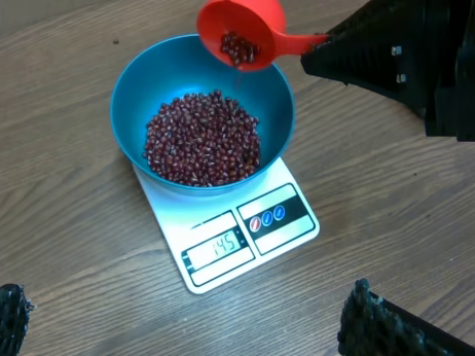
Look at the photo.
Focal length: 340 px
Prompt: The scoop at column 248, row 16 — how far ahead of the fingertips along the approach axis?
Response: around 18.0 centimeters

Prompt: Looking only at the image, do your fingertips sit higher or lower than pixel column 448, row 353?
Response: higher

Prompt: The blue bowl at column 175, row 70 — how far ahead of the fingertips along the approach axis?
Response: around 30.6 centimeters

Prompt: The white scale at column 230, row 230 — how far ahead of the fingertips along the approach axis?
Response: around 21.8 centimeters

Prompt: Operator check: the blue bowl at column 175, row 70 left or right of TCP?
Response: left

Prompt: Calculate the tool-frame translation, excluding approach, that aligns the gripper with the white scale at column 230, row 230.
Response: right by 4.2 centimeters; down by 12.1 centimeters

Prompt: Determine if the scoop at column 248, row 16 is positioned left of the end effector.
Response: nope

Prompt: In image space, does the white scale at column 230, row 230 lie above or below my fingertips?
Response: above

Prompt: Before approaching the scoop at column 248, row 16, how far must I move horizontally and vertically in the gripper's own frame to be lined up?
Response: right by 3.9 centimeters; up by 7.6 centimeters

